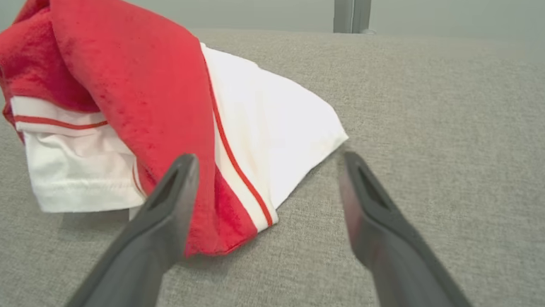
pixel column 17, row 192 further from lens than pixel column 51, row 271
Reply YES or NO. YES
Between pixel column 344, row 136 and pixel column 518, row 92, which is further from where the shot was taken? Pixel column 518, row 92
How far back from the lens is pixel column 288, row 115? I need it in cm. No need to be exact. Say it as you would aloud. Twenty-four centimetres
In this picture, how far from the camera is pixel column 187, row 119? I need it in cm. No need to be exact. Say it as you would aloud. Twenty centimetres
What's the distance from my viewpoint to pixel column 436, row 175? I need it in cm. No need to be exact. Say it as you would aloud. Twenty-two centimetres
